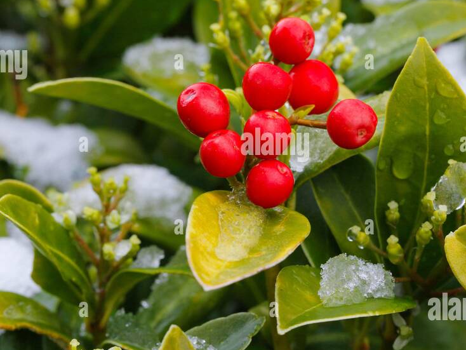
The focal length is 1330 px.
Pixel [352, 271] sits 240 mm from the camera.
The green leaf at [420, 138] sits 240 mm from the camera.
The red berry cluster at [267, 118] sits 223 mm from the camera.
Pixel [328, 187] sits 256 mm from the camera.
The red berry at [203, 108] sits 227 mm from the camera.
